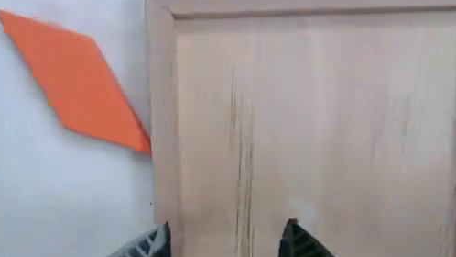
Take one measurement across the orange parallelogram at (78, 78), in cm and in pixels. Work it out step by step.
Physical size ≈ 2.7 cm
Endpoints: (47, 98), (106, 62)
Size in pixels = √((106 - 47)² + (98 - 62)²) = 69 px
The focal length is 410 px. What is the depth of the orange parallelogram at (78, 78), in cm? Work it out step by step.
Distance = focal length × physical size / size in pixels = 410 × 2.7 / 69 = 16.0 cm
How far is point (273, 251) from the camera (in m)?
0.17
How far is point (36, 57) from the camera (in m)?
0.16
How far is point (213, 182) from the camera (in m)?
0.16
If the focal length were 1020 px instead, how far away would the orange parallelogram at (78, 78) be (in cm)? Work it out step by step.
Distance = focal length × physical size / size in pixels = 1020 × 2.7 / 69 = 39.9 cm
